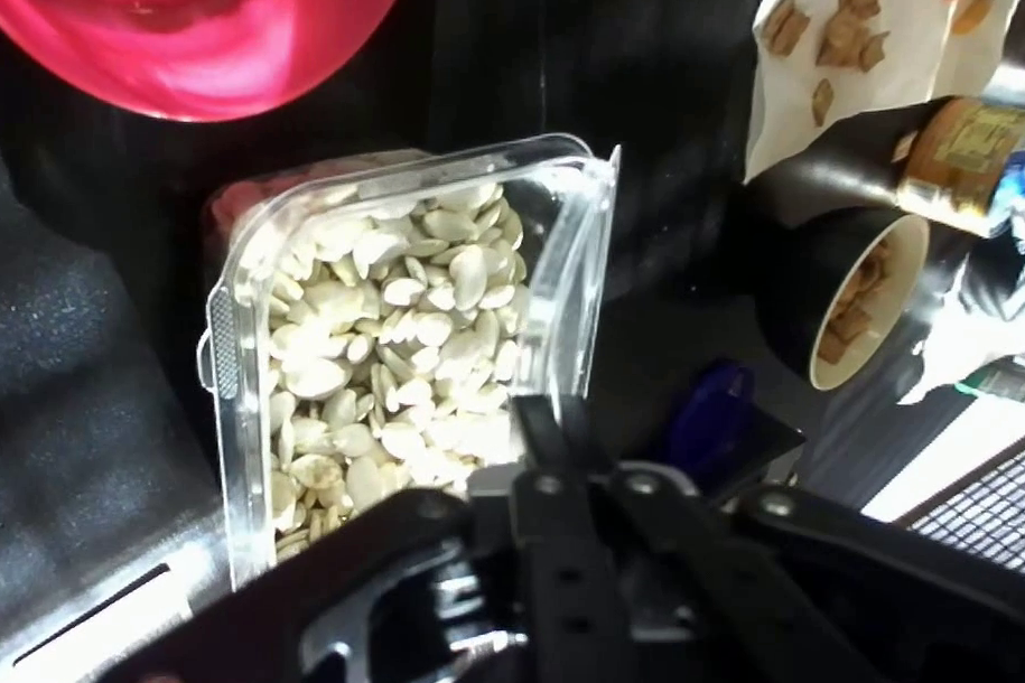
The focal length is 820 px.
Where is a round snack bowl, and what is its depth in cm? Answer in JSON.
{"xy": [819, 255], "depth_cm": 46.6}
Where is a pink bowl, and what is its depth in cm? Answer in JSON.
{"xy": [197, 31], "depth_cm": 22.2}
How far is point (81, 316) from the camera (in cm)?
25.2
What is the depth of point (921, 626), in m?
0.103
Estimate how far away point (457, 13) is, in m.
0.287
